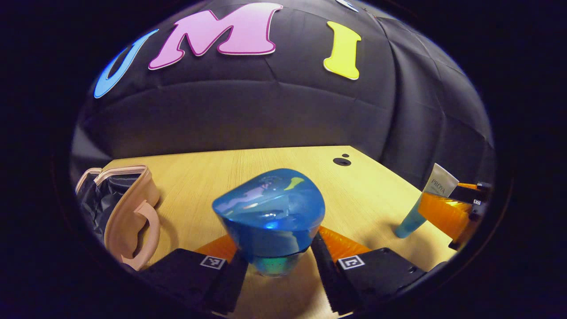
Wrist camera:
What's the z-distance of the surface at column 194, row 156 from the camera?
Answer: 361 mm
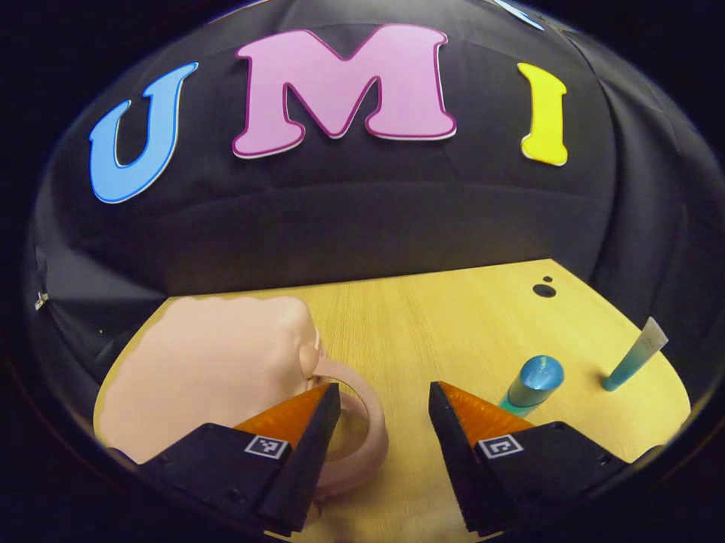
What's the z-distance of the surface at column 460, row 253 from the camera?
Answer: 459 mm
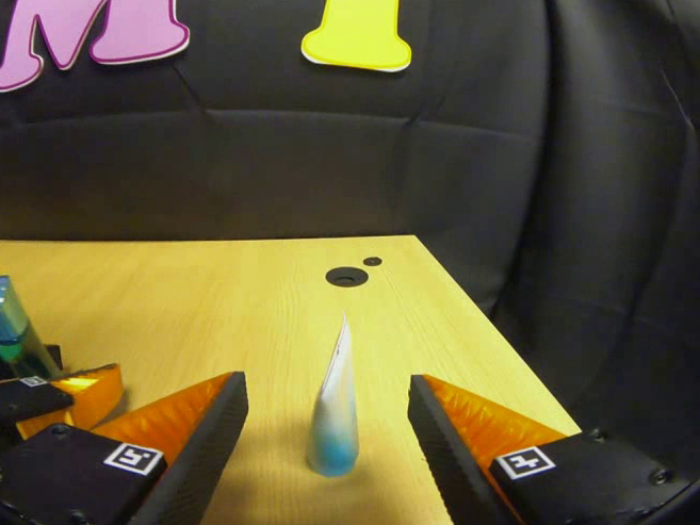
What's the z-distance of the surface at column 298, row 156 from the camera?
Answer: 483 mm
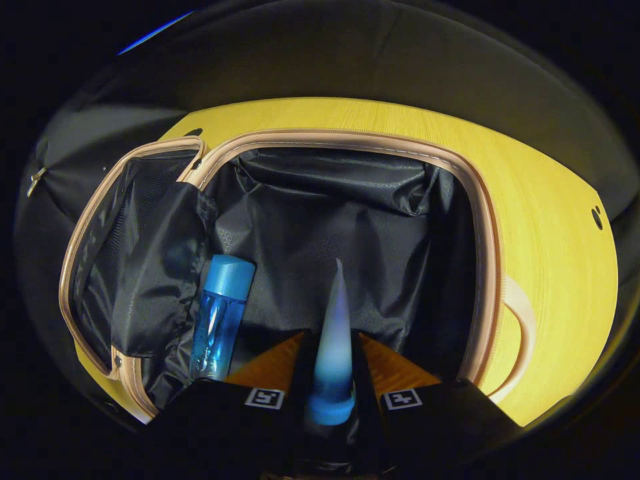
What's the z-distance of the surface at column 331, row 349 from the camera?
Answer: 105 mm
